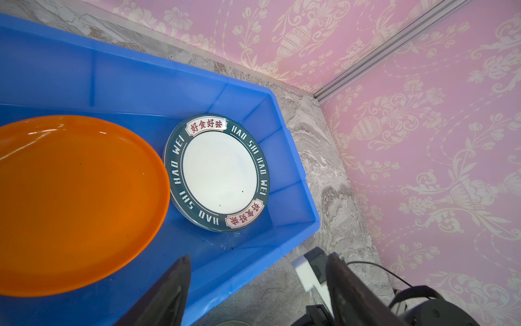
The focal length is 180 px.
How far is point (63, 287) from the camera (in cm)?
14.0
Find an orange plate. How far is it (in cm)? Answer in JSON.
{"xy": [85, 187], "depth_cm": 17.9}
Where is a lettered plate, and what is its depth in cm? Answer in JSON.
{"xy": [214, 160], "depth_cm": 29.7}
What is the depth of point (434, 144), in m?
0.556
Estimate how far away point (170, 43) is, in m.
0.362
